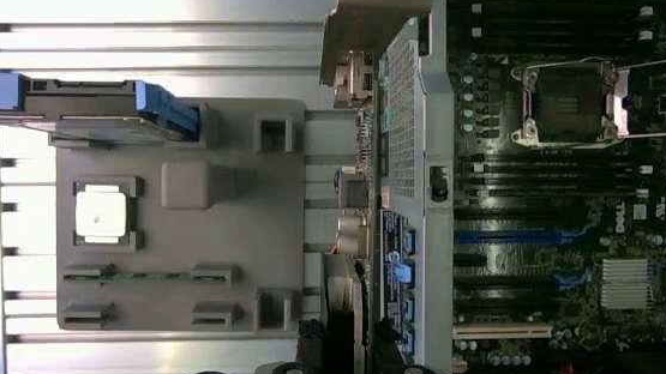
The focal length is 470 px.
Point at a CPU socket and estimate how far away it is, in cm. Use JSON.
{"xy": [567, 96], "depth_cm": 41.1}
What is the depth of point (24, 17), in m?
0.420
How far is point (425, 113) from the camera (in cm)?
26.0
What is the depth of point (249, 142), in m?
0.421
